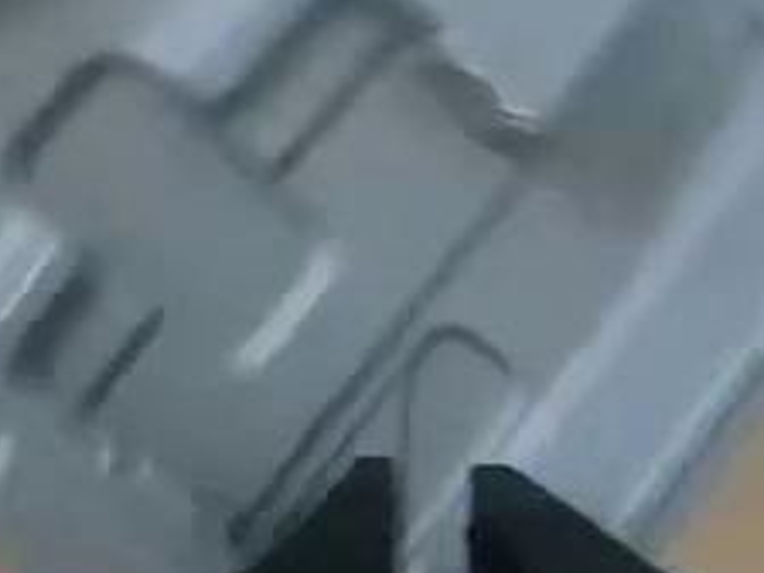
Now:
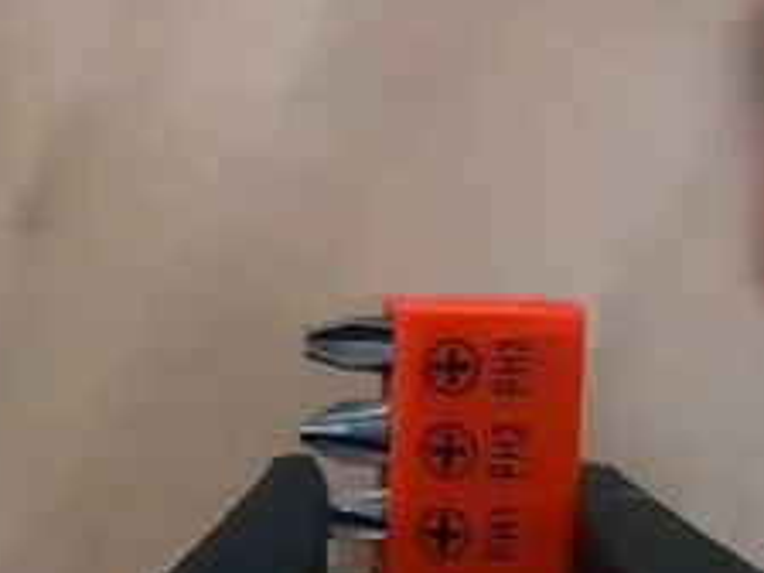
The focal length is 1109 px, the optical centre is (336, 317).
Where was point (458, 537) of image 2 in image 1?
out of view
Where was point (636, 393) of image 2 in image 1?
out of view
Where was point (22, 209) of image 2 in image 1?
out of view
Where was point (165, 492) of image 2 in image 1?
out of view
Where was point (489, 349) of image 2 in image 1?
out of view
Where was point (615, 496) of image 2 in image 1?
on the gripper
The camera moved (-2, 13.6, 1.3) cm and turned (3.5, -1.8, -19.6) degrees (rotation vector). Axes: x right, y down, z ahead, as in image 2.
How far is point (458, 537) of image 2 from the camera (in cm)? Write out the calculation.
In image 1: out of view, so can't triangulate
Depth ≈ 9.9 cm
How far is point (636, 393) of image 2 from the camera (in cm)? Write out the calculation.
In image 1: out of view, so can't triangulate
Depth ≈ 12.4 cm
